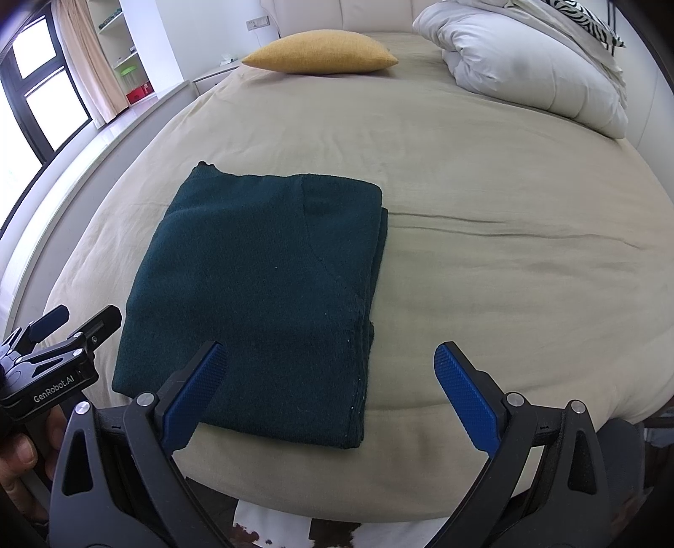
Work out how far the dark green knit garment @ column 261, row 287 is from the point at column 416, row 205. ~17.9 centimeters
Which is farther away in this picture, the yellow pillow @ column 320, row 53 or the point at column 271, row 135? the yellow pillow @ column 320, row 53
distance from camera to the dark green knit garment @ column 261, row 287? ~19.5 centimeters
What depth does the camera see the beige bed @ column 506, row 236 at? ~22.9 centimeters
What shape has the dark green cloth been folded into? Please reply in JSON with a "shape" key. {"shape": "roughly rectangular"}
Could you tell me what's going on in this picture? Hand-held grippers are positioned over a bed where a piece of dark fabric lies folded, with a cushion and bunched-up bedding at the far end and a window on the left.
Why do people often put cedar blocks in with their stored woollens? The scent of cedar is thought to help keep clothes moths away.
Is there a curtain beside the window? Yes, a light-coloured curtain hangs beside the window.
